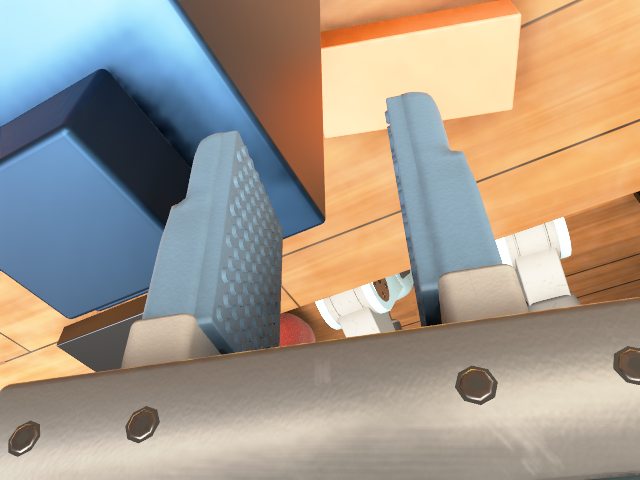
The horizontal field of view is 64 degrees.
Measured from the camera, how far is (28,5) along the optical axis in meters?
0.120

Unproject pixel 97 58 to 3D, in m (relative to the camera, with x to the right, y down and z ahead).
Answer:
(-0.056, -0.045, 0.128)

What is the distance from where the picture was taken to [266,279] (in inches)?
4.78

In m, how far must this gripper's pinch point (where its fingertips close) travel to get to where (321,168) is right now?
0.055

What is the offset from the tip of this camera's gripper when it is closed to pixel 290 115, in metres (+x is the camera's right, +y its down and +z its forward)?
(-0.012, -0.025, 0.042)

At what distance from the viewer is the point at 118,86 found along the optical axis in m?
0.131

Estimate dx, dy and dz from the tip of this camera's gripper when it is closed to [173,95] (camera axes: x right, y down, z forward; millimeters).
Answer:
(-41, -21, 5)

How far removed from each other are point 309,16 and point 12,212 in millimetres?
193

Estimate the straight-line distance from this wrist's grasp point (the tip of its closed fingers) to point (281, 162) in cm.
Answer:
2.5

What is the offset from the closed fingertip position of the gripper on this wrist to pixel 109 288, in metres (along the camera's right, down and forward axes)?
(-0.061, 0.031, 0.013)

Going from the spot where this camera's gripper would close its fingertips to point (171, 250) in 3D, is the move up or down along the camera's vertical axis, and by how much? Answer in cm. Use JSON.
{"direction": "down", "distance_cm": 1.9}

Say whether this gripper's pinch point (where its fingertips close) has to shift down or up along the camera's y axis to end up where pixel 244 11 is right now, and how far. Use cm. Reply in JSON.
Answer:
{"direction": "up", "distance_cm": 5.7}

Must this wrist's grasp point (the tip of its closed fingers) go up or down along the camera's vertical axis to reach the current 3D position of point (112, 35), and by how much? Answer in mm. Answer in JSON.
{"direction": "up", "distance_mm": 33}

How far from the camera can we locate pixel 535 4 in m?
0.352

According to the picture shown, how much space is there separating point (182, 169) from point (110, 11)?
43mm

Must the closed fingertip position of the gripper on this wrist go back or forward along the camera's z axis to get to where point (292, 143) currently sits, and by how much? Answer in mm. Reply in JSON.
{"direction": "forward", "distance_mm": 33}

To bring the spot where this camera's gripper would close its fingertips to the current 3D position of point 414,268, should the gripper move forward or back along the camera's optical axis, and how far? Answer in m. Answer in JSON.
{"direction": "back", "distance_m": 0.045}

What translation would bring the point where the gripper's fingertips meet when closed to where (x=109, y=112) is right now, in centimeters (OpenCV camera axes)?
(-5.3, -1.4, -0.7)

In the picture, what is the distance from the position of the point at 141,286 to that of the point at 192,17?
0.072 m

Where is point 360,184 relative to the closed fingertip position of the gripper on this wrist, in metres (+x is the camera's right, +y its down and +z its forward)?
(0.034, -0.032, 0.326)
